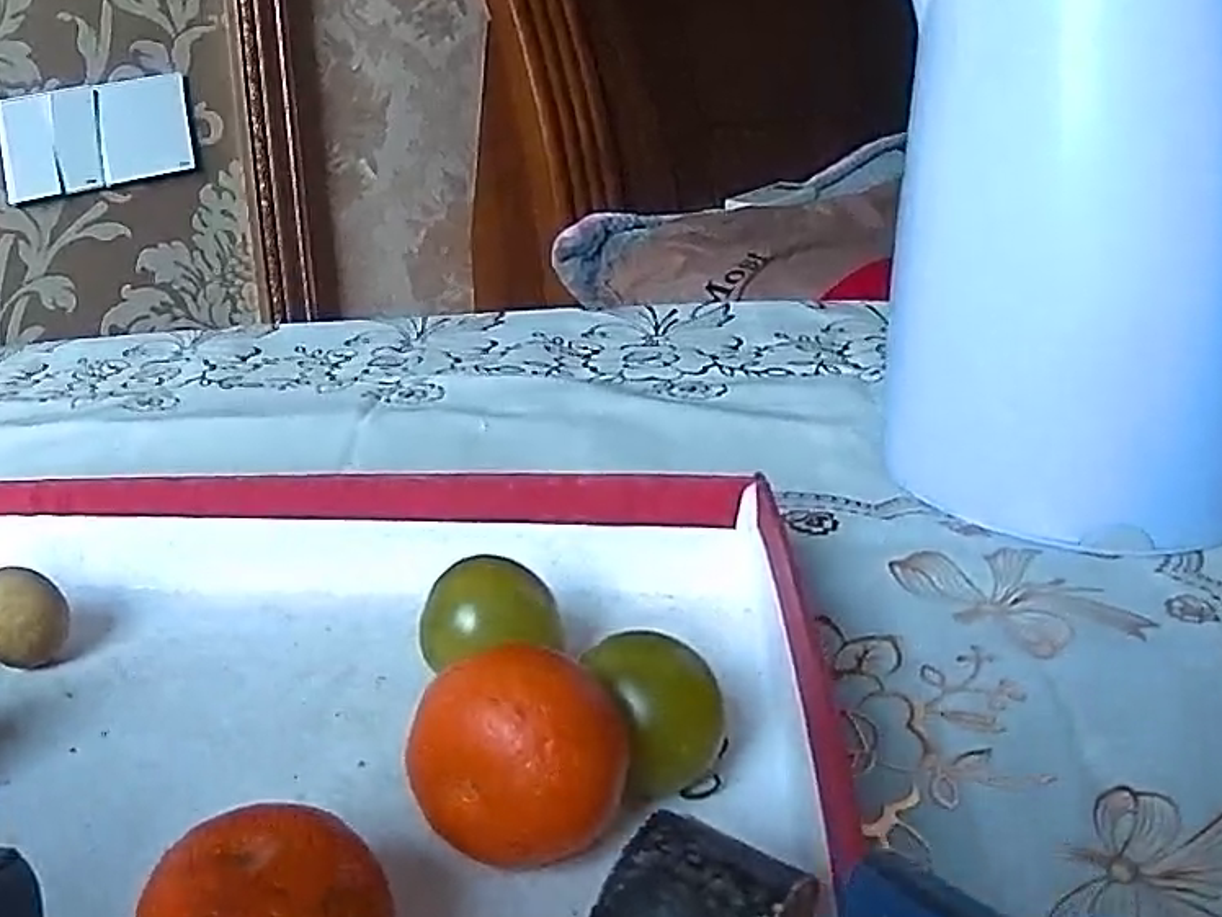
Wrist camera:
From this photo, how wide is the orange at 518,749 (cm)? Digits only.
4.1
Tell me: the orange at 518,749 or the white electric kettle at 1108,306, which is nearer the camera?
orange
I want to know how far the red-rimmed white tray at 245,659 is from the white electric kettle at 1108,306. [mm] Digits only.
278
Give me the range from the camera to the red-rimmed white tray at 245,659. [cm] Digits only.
31.9
